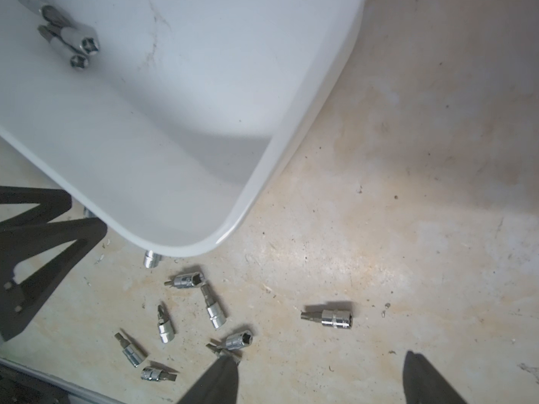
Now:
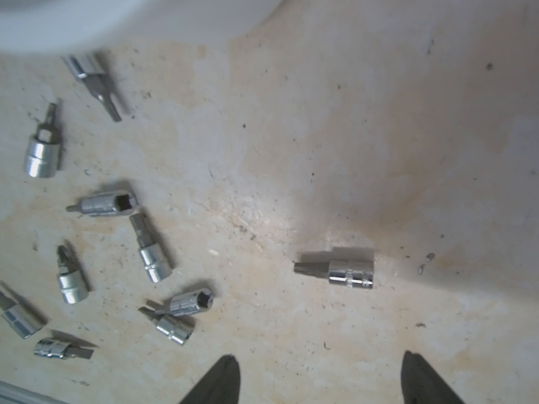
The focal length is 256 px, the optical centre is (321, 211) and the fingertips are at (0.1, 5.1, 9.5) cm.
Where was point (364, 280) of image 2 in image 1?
[344, 323]
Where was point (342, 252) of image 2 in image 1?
[331, 304]
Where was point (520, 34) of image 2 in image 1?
[408, 180]
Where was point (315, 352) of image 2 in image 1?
[324, 374]
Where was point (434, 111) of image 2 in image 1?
[370, 221]
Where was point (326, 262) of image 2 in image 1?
[321, 311]
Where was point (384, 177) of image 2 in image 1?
[349, 258]
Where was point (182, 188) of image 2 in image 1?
[230, 268]
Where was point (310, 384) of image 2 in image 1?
[324, 399]
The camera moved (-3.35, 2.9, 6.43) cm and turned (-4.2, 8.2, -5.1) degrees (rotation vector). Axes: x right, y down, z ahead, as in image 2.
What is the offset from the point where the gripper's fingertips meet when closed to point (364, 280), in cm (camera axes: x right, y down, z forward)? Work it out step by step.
In image 1: (344, 323)
Lens distortion: small
With the camera's turn undone = (344, 323) rotated by (4.2, -8.2, 5.1) degrees = (298, 301)
Disparity in x = 298 - 364 = -66 px
Pixels from centre = 298 - 321 = -23 px
Depth = (focal length × move right - pixels from centre × move ahead) / disparity = (256 × (-3.35) - (-23) × 6.43) / (-66) = (-857.6 - (-147.89)) / (-66) = -709.71 / (-66) = 10.8 cm
Right of the camera ≈ 1.8 cm
Down from the camera ≈ 2.7 cm
From the fingertips = (right, down, depth) - fingertips = (1.8, 2.7, 10.8) - (0.1, 5.1, 9.5) = (1.7, -2.4, 1.3) cm
Is that point where the fingertips would close? no
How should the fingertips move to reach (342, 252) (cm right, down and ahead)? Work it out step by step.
In image 1: (331, 304)
Lens distortion: small
With the camera's turn undone = (331, 304) rotated by (4.2, -8.2, 5.1) degrees = (287, 283)
Disparity in x = 287 - 342 = -55 px
Pixels from centre = 287 - 321 = -34 px
Depth = (focal length × move right - pixels from centre × move ahead) / disparity = (256 × (-3.35) - (-34) × 6.43) / (-55) = (-857.6 - (-218.62)) / (-55) = -638.98 / (-55) = 11.6 cm
Right of the camera ≈ 0.9 cm
Down from the camera ≈ 1.7 cm
From the fingertips = (right, down, depth) - fingertips = (0.9, 1.7, 11.6) - (0.1, 5.1, 9.5) = (0.8, -3.4, 2.1) cm
Is that point where the fingertips would close? no
